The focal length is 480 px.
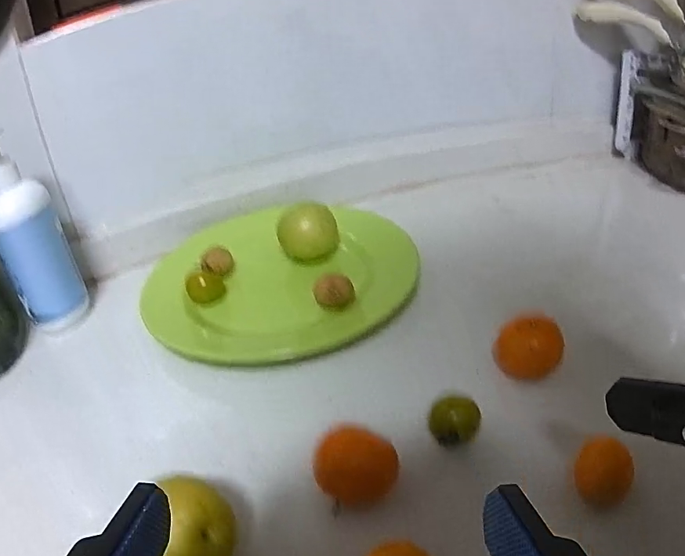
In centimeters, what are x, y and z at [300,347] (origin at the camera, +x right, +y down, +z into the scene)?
(-2.6, 4.2, 29.2)

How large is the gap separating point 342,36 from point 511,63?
0.716 feet

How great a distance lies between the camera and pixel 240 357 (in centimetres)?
28.7

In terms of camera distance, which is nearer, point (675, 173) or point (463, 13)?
point (463, 13)

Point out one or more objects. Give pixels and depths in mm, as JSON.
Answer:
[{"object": "small green fruit", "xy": [454, 420], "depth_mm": 227}, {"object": "white-blue pump bottle", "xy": [34, 246], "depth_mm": 322}, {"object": "rack", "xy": [625, 102], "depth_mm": 569}, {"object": "green apple", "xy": [306, 232], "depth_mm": 380}, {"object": "green plate", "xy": [254, 332], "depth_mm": 327}, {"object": "yellow-green apple", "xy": [203, 528], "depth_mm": 171}]

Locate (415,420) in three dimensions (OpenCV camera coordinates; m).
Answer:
(0.041, 0.078, 0.256)

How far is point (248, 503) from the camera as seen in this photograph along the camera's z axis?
218mm

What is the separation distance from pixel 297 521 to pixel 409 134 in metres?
0.430

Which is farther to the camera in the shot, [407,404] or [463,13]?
[463,13]

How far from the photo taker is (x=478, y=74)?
513 millimetres

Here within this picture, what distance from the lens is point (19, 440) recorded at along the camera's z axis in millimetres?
263

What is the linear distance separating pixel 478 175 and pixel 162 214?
359 millimetres

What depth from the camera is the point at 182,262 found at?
0.403 meters

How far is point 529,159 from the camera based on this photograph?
58.0 cm

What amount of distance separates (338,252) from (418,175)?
17.8 centimetres

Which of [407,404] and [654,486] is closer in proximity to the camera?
[654,486]

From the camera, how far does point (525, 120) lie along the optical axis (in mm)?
570

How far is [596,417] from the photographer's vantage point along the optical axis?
0.243 metres
